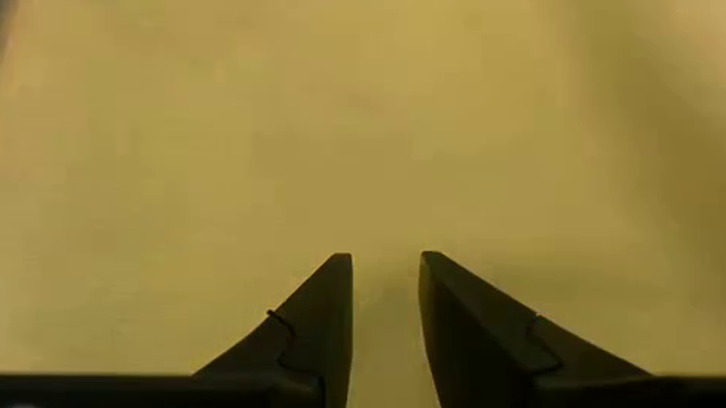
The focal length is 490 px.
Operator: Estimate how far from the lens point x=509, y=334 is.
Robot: Roughly 7.0 cm
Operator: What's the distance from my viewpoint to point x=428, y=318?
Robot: Roughly 9.9 cm
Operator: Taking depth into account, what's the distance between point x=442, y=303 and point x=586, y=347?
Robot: Roughly 2.7 cm
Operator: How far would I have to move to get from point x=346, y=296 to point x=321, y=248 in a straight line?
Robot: Roughly 3.5 cm
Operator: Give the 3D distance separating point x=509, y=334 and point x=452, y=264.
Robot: Roughly 3.0 cm
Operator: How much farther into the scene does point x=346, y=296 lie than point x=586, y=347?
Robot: Roughly 2.1 cm
